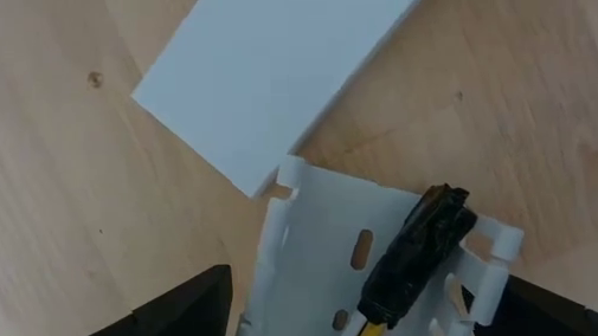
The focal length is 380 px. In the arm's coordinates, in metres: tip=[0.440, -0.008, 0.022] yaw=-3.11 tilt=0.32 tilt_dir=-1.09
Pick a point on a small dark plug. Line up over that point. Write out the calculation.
Small dark plug: pixel (417, 254)
Going straight down, the gripper lands at: (348, 274)
Gap right in the picture: about 0.018 m
Gap up in the picture: about 0.009 m
Picture right, in the arm's axes = (cos(yaw), sin(yaw)) = (cos(-3.11), sin(-3.11)) = (-1.000, -0.032)
Picture up, in the arm's axes = (-sin(yaw), cos(yaw)) = (0.032, -1.000)
Move = gap right * picture right + gap up * picture up = 0.018 * (-1.000, -0.032) + 0.009 * (0.032, -1.000) = (-0.018, -0.010) m
New position = tip + move = (0.440, -0.008) + (-0.018, -0.010) = (0.422, -0.018) m
Length of the move = sqrt((-0.018)^2 + (-0.010)^2) = 0.021 m
Lined up already (within 0.02 m)? 0.021 >= 0.02, so no
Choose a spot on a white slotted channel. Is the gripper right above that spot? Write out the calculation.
White slotted channel: pixel (308, 236)
Going straight down, the gripper lands at: (348, 274)
Gap right in the picture: about -0.013 m
Gap up in the picture: about 0.012 m
Picture right, in the arm's axes = (cos(yaw), sin(yaw)) = (cos(-3.11), sin(-3.11)) = (-1.000, -0.032)
Picture up, in the arm's axes = (-sin(yaw), cos(yaw)) = (0.032, -1.000)
Move = gap right * picture right + gap up * picture up = -0.013 * (-1.000, -0.032) + 0.012 * (0.032, -1.000) = (0.013, -0.012) m
New position = tip + move = (0.440, -0.008) + (0.013, -0.012) = (0.453, -0.020) m
Length of the move = sqrt(0.013^2 + (-0.012)^2) = 0.018 m
Lined up (within 0.02 m)? 0.018 < 0.02, so yes
